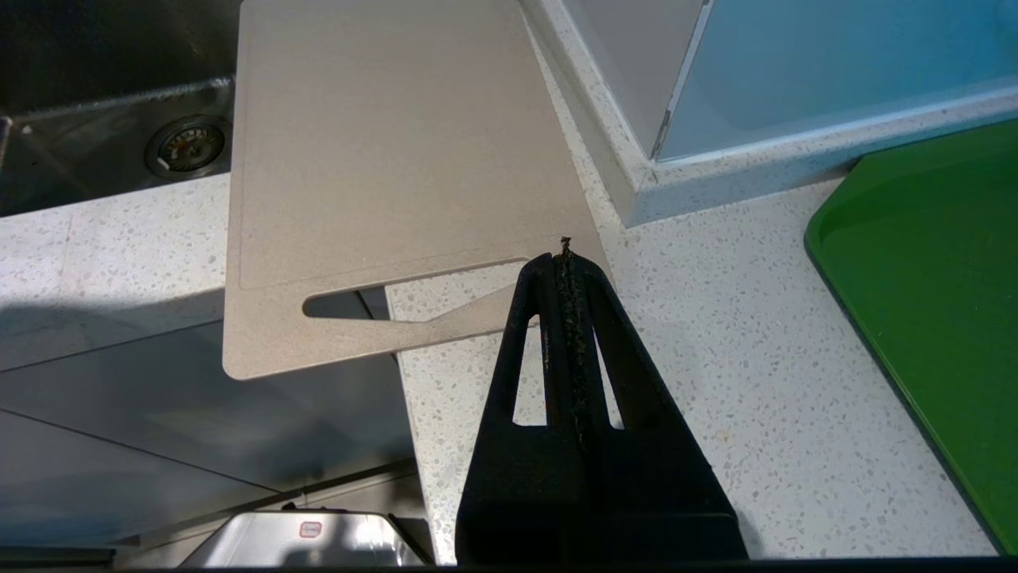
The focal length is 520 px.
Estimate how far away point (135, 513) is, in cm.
81.2
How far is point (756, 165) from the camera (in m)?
0.33
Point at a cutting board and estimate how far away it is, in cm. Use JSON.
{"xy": [404, 181], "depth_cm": 36.5}
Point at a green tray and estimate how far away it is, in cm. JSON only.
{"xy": [913, 228], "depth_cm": 35.4}
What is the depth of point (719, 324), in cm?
32.0
